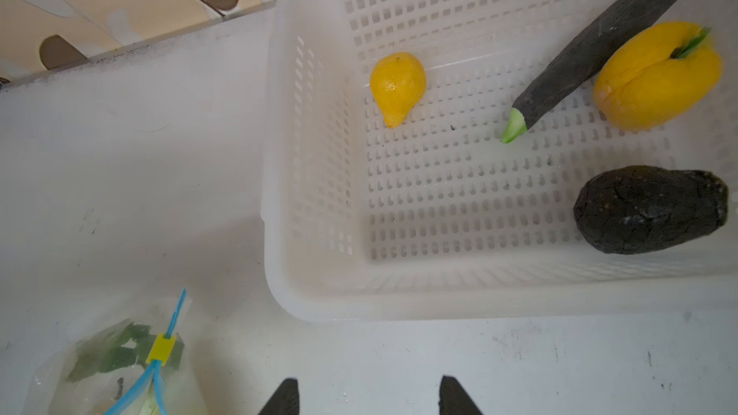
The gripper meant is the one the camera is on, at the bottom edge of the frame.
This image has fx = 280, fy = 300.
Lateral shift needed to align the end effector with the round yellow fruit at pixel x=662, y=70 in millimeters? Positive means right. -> 197
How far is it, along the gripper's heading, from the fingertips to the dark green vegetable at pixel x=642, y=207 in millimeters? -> 96
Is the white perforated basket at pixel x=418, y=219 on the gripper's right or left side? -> right
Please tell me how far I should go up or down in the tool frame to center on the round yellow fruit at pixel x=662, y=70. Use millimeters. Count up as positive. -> 95
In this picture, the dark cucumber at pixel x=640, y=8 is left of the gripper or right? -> right
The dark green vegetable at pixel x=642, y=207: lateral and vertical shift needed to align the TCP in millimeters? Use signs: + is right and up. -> 169, 24
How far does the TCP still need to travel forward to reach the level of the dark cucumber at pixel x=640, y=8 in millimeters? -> 202
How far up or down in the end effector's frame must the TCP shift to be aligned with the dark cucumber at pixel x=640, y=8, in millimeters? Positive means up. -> 137
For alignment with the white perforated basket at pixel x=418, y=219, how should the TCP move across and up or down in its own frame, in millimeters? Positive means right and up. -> 50, -20
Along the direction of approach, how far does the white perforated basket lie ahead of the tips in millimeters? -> 180
